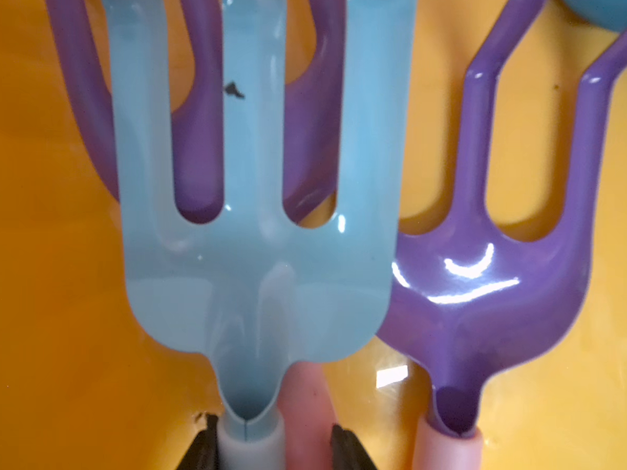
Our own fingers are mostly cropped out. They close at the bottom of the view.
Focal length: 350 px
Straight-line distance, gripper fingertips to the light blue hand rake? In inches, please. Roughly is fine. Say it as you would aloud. two inches
